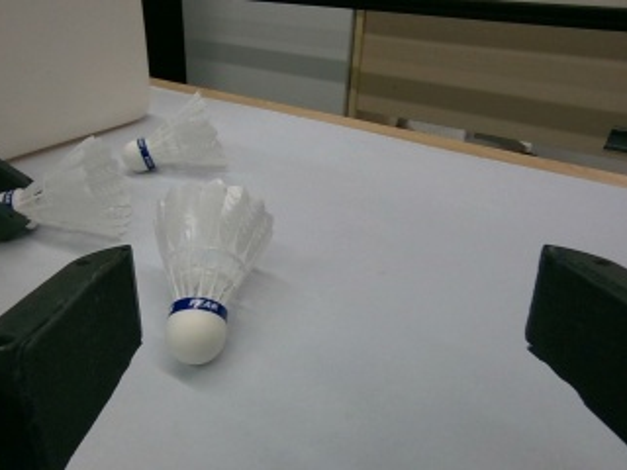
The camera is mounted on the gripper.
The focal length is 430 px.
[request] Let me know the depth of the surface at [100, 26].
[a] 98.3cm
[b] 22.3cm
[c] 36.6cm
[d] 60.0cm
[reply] c
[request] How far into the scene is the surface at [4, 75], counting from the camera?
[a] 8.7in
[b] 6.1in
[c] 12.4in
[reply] c
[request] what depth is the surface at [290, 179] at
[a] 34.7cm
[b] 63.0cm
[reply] a
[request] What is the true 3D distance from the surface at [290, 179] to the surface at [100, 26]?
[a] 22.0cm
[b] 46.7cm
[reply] a
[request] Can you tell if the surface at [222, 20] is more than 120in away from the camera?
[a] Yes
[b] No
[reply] b
